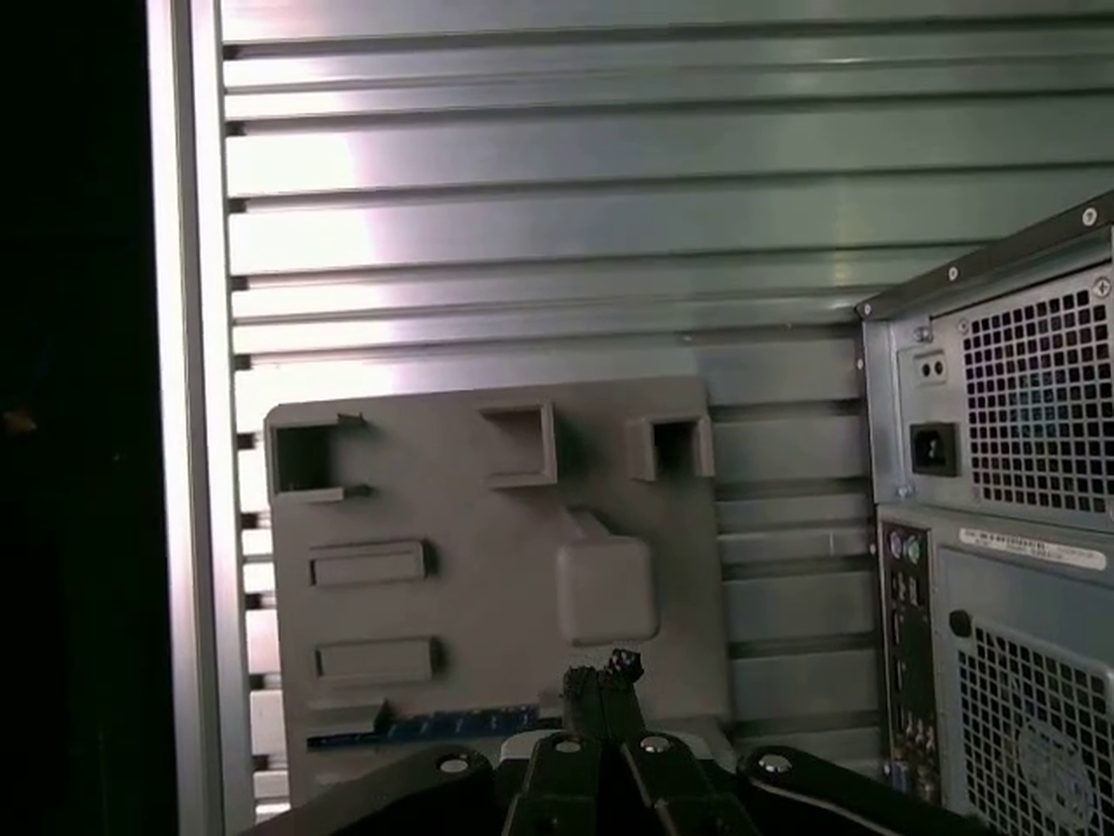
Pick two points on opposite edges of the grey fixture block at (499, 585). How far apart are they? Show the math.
Actual span ≈ 21.7 cm
Edge pixels: (277, 604), (721, 568)
Apparent span = √((721 - 277)² + (604 - 568)²) = 445 px
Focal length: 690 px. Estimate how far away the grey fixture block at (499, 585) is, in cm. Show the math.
Distance = focal length × actual span / apparent span = 690 × 21.7 / 445 = 33.6 cm
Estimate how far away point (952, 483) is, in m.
0.298
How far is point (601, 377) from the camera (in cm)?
34.6
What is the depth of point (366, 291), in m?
0.345
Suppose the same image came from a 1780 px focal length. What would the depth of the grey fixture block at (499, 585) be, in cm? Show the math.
Distance = focal length × actual span / apparent span = 1780 × 21.7 / 445 = 86.8 cm
